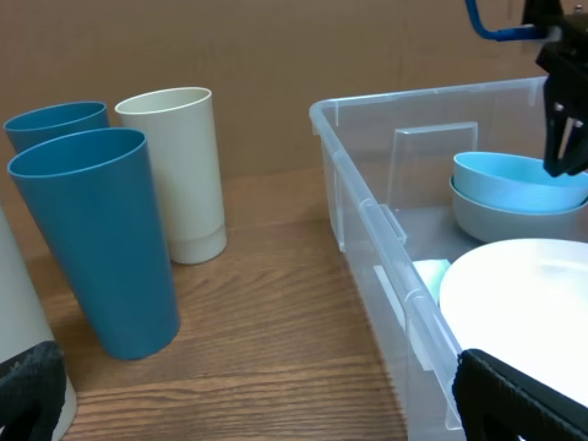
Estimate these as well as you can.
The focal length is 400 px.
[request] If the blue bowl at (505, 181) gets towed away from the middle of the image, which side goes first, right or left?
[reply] right
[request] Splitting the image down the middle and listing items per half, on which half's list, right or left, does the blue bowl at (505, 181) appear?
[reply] right
